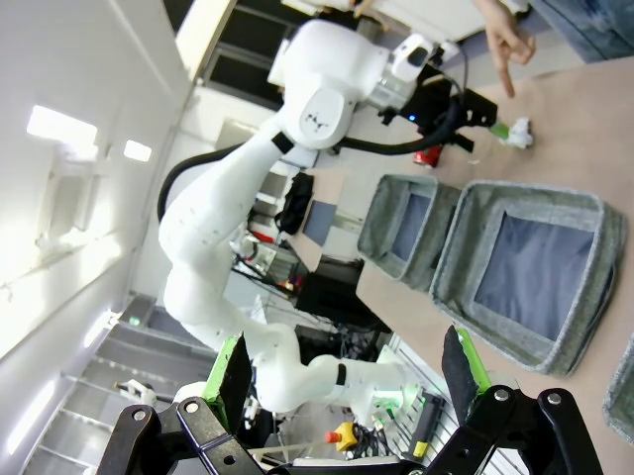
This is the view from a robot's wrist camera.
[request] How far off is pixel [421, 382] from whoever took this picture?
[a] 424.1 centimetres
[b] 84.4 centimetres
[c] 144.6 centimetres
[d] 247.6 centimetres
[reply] [b]
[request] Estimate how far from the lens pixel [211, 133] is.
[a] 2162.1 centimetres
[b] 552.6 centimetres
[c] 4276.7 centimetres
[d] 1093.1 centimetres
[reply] [b]
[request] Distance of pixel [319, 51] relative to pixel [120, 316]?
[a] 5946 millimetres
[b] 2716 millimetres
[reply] [a]
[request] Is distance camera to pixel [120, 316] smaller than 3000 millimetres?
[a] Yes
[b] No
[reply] [b]
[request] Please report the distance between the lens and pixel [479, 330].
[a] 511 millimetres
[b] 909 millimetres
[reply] [a]
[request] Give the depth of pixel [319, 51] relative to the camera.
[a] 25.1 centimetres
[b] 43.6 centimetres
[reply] [b]
